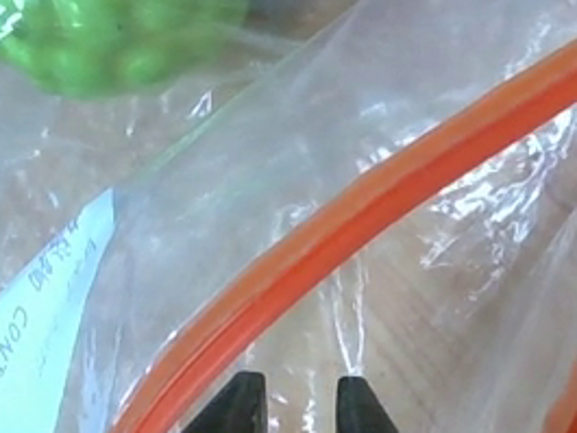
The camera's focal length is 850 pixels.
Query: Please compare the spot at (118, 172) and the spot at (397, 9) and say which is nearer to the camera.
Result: spot at (397, 9)
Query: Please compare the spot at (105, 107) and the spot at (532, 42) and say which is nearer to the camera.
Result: spot at (532, 42)
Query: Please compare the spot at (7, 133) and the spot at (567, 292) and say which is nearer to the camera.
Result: spot at (567, 292)
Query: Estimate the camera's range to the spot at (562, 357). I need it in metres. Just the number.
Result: 0.178
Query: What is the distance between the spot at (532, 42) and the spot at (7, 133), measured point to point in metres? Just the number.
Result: 0.183
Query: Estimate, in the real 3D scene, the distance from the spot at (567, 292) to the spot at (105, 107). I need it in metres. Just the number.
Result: 0.148
